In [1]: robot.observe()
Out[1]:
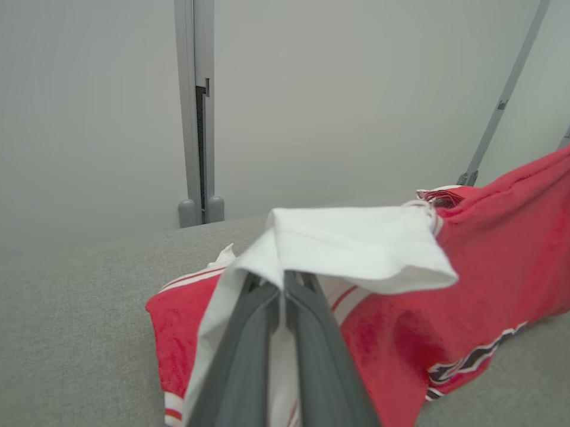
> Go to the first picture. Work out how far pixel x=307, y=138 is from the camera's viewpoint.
0.762 m
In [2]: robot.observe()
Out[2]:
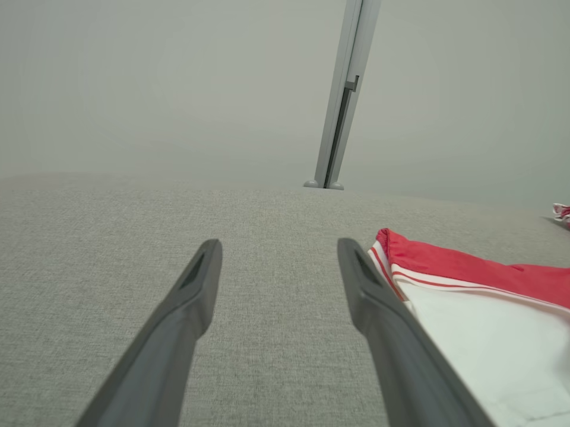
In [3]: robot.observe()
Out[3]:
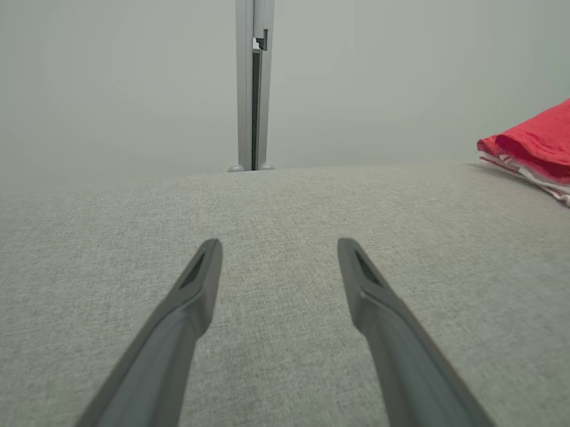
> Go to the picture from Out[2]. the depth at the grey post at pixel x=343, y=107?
0.724 m
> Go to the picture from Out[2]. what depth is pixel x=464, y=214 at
0.415 m
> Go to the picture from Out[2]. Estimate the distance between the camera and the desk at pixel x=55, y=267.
0.237 m
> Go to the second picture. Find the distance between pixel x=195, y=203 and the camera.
0.360 m
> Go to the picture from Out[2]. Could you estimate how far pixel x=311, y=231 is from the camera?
0.321 m
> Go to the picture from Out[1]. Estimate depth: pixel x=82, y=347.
0.213 m
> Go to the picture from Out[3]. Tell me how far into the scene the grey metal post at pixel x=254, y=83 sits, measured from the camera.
0.613 m
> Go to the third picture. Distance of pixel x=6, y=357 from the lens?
0.117 m
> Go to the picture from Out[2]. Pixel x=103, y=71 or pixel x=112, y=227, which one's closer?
pixel x=112, y=227
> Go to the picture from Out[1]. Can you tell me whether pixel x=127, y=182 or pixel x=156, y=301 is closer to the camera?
pixel x=156, y=301
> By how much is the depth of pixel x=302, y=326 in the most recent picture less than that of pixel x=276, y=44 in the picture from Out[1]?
0.478 m
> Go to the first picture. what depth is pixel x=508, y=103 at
1.030 m
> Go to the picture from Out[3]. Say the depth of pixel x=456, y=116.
0.757 m
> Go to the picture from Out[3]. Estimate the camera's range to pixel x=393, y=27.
0.606 m
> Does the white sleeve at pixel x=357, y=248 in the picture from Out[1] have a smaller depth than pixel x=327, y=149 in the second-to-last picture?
yep
